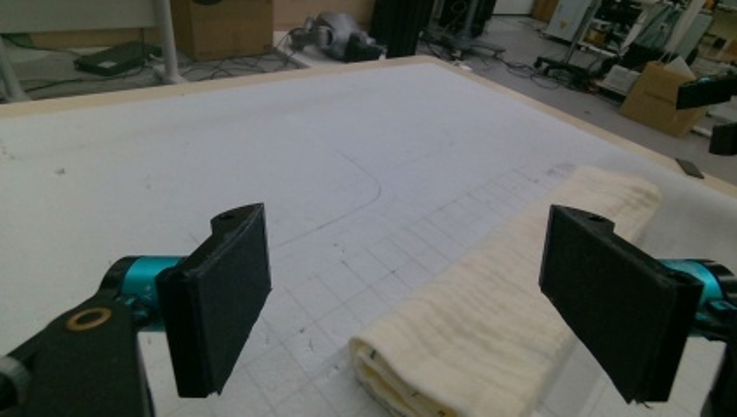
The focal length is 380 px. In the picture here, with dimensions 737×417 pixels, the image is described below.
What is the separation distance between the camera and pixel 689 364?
0.213m

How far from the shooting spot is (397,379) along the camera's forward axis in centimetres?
15.7

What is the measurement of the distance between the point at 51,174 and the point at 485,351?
0.288 meters

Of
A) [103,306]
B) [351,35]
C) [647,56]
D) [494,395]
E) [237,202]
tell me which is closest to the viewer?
[103,306]

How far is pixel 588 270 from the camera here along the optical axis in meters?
0.083

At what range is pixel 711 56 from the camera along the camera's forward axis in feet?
10.557

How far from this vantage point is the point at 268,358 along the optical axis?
174mm

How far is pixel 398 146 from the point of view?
0.361 metres

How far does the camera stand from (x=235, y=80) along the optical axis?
1.411 ft

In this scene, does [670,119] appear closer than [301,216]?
No

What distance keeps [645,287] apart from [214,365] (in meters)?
0.078

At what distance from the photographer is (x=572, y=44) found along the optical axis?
3287 mm

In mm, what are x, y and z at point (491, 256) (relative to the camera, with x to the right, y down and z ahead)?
(71, 28, 220)

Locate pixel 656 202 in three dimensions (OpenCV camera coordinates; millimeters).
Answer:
(230, -5, 299)

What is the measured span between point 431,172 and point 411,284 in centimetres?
13.5

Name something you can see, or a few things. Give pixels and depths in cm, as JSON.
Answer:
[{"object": "cloth", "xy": [504, 304], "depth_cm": 19.2}]

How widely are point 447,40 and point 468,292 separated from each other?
11.041ft

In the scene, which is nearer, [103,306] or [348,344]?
[103,306]
